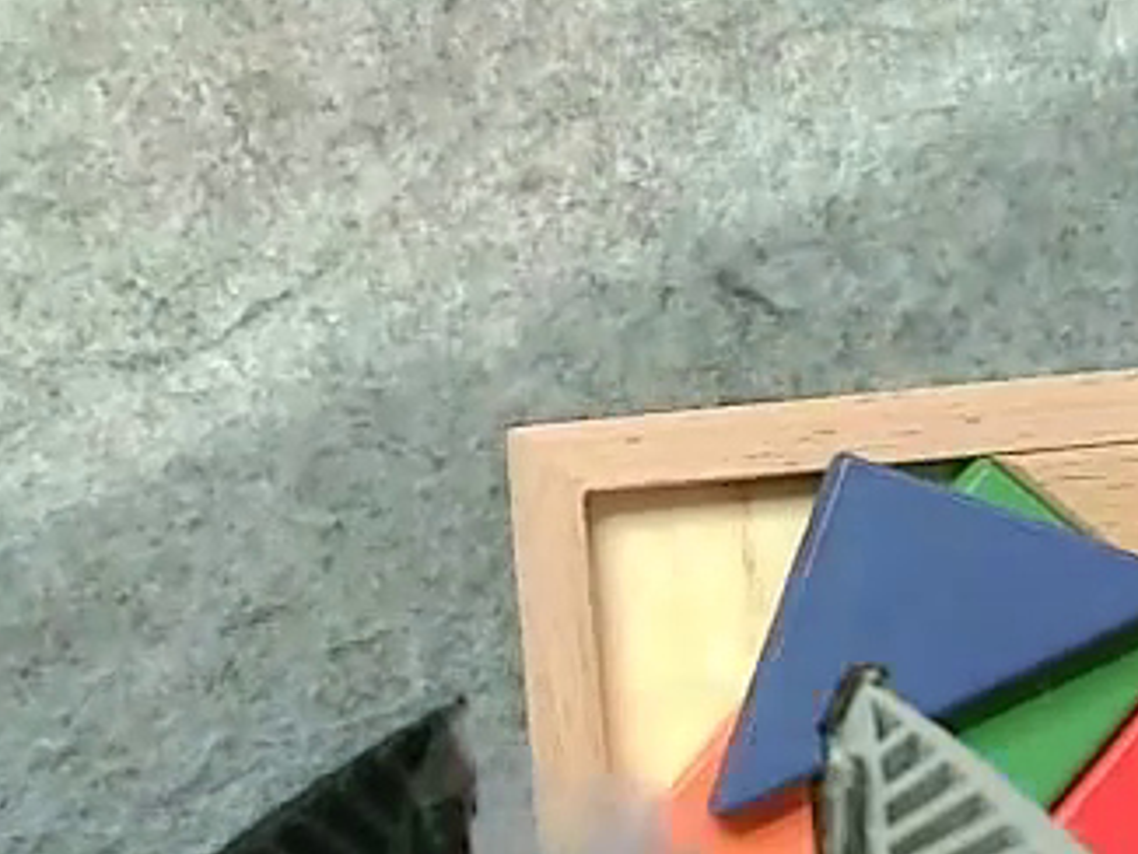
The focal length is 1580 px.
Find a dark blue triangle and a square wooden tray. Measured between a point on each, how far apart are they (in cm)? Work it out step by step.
Dark blue triangle: at (929, 582), depth ≈ 19.2 cm
Square wooden tray: at (586, 477), depth ≈ 20.5 cm
Offset across the image ≈ 4.3 cm
Depth offset = 20.5 - 19.2 = 1.3 cm
Straight-line distance = √(offset across the image² + depth offset²) = √(4.3² + 1.3²) = 4.5 cm
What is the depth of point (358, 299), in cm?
21.8
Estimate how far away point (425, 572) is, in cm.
21.5
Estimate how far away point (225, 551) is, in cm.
21.8
